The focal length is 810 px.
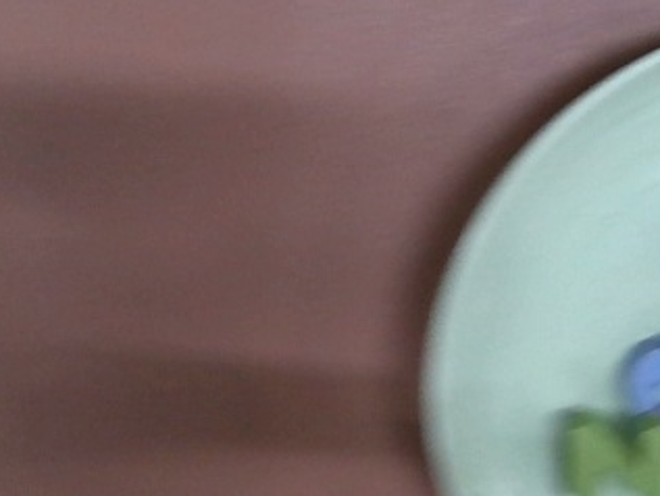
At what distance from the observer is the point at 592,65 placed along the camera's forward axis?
0.23 meters

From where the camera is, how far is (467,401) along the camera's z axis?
232mm

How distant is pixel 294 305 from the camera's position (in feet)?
0.80

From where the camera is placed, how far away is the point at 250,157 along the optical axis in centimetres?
23.5

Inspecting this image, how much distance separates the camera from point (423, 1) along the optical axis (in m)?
0.23

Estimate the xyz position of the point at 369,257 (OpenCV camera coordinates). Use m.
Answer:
(0.012, 0.003, 0.240)

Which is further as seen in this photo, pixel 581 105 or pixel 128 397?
pixel 128 397

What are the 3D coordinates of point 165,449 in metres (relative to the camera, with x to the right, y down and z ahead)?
(-0.052, 0.064, 0.254)

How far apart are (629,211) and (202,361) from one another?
134 millimetres

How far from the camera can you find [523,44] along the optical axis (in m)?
0.23

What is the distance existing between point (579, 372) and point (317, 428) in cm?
8.2

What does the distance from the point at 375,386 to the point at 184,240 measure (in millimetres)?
73

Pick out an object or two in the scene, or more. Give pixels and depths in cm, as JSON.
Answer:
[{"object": "green letter", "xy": [617, 459], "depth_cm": 23.6}]

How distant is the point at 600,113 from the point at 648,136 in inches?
0.87

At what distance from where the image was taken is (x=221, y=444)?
0.831 ft

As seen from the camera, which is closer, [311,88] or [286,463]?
[311,88]

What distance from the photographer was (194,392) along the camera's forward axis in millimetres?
250
